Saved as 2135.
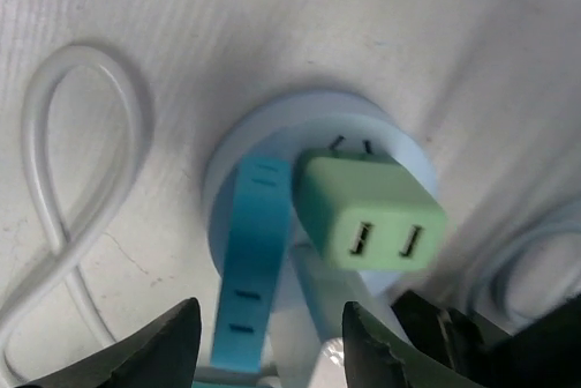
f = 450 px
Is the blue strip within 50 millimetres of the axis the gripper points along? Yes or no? Yes.
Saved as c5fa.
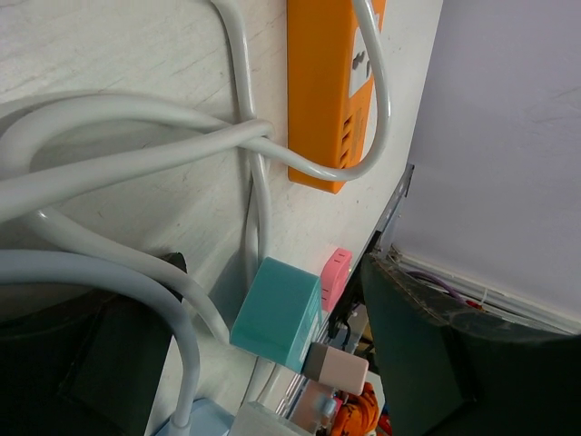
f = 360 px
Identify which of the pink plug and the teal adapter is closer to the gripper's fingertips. The teal adapter.
